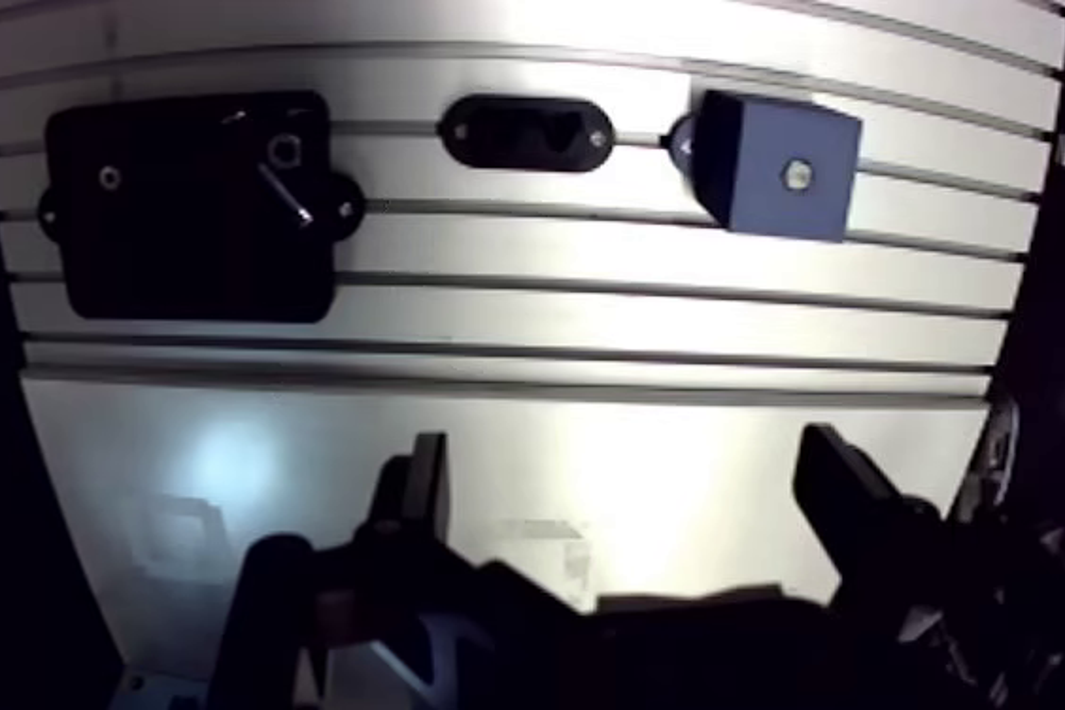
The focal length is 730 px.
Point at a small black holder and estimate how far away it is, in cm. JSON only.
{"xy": [525, 135], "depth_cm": 41.5}
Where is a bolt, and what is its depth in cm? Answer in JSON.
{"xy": [287, 195], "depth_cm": 42.8}
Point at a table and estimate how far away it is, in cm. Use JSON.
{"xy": [514, 321], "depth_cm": 48.3}
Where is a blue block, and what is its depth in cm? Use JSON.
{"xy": [780, 167], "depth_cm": 36.5}
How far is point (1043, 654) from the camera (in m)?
0.083
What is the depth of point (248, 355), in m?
0.494
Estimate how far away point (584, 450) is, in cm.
51.5
